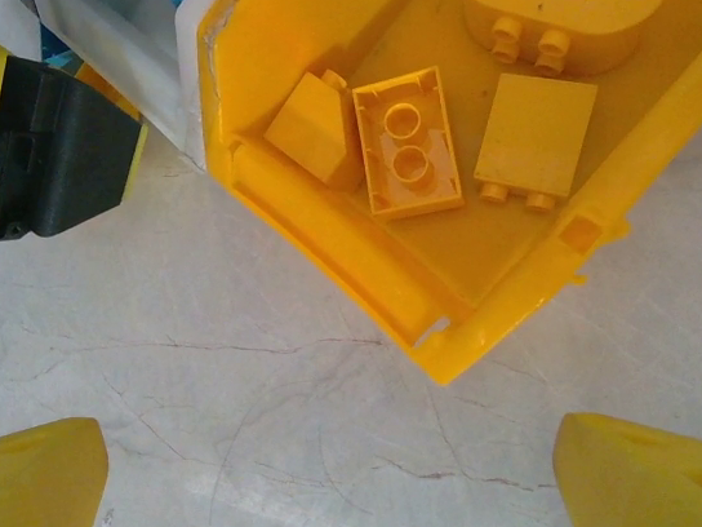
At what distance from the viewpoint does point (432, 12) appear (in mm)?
200

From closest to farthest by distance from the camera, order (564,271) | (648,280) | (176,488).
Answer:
(564,271) → (648,280) → (176,488)

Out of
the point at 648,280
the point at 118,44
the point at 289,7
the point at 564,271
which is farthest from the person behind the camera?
the point at 118,44

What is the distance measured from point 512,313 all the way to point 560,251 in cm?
1.9

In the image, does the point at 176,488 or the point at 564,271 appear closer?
the point at 564,271

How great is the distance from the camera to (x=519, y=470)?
0.604 feet

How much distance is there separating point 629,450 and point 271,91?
149 millimetres

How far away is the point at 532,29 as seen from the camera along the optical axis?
164 mm

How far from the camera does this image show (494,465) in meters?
0.186

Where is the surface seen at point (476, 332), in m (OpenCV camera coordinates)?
(0.032, 0.018, 0.134)

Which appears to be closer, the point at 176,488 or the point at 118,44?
the point at 118,44

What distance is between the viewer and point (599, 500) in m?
0.083

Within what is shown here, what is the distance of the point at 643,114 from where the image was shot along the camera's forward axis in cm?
17.7

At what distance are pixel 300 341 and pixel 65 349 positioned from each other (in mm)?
129

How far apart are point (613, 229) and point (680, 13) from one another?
0.114 metres

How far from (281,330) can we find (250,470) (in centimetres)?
6.1

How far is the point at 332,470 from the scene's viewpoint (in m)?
0.204

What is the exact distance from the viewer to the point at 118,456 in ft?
0.767

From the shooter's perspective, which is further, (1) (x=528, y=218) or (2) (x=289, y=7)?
(1) (x=528, y=218)

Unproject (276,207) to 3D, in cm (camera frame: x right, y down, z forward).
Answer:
(-2.6, -2.0, 17.4)

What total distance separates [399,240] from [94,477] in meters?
0.136

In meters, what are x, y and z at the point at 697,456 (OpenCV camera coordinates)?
(0.049, 0.027, 0.075)

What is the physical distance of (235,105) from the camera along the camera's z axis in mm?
167
